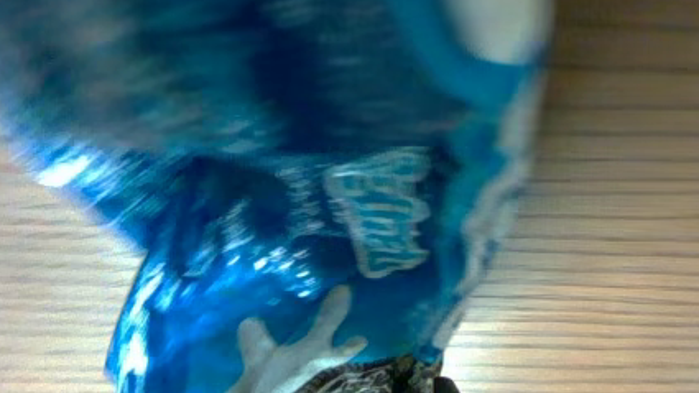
Quick one: depth of pixel 571,227? [centimeters] Digits only.
9.0
What's the spatial distance between pixel 176,298 and pixel 91,332? [centimeters] Digits only.
3.9
From the camera's point of view, is pixel 94,227 more than 20 centimeters away?
no
Pixel 571,227 to pixel 94,227, how far? [centimeters] Digits only.
8.3
How far from pixel 64,326 is pixel 170,175? [centimeters] Digits only.
4.9
What depth would a depth sensor at the camera report for pixel 64,326? [centimeters] Digits only.
11.3
